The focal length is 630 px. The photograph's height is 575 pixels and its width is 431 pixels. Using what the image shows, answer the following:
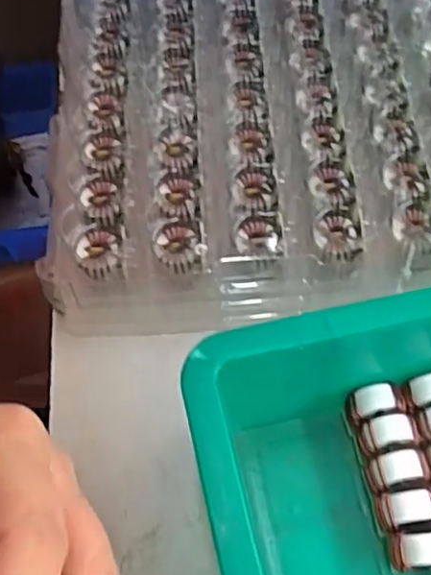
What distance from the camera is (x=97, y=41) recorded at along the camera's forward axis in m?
0.396

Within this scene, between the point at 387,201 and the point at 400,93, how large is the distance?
79mm

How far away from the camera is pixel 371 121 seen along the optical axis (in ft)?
1.163

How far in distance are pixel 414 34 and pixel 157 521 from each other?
1.046 feet

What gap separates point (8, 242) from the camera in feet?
2.100

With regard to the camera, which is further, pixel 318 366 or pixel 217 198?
pixel 217 198

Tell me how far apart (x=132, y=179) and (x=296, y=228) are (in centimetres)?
9.4

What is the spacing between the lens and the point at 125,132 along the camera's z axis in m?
0.361

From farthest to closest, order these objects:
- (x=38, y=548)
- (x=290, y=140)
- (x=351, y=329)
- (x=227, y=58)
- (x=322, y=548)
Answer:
(x=227, y=58), (x=290, y=140), (x=322, y=548), (x=351, y=329), (x=38, y=548)

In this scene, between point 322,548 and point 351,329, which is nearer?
point 351,329

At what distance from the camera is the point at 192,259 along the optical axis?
1.038 ft

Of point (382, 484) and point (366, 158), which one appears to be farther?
point (366, 158)

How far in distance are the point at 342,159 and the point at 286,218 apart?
0.051 meters

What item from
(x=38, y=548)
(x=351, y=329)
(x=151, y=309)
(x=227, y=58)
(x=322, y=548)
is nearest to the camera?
(x=38, y=548)

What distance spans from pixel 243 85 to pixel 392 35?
10.2 cm

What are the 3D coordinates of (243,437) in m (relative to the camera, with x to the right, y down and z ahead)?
(0.014, 0.071, 0.300)

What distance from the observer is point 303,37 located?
0.393 m

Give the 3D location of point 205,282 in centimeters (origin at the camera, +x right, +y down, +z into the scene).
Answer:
(-0.4, -0.3, 30.7)

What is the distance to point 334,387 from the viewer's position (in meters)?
0.279

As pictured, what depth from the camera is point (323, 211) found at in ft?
1.077

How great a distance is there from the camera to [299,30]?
39.5 centimetres

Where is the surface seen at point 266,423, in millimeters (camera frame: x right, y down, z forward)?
(25, 64, 297)

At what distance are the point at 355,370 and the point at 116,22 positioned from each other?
10.76 inches
